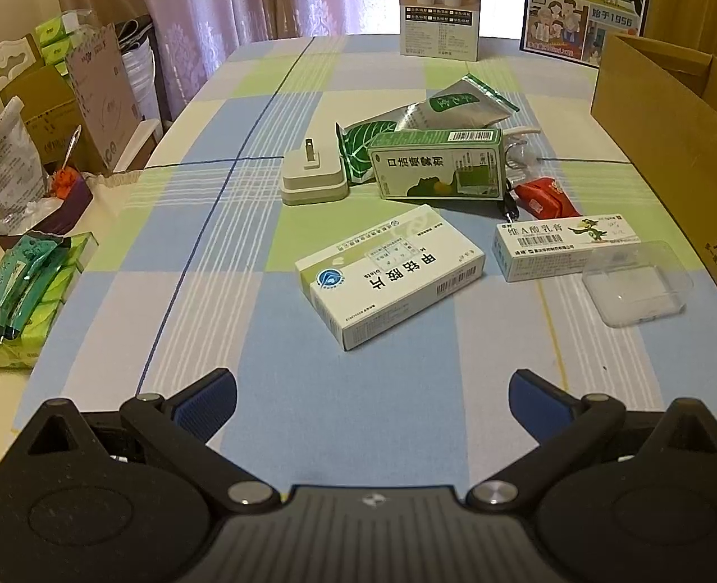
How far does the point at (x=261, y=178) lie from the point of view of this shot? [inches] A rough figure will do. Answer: 16in
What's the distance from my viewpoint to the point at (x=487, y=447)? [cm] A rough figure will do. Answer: 22cm
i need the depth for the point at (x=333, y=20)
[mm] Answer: 1329mm
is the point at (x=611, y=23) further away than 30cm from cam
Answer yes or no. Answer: Yes
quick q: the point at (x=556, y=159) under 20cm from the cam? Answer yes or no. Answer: No
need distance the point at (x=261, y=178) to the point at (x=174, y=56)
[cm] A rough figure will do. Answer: 142cm
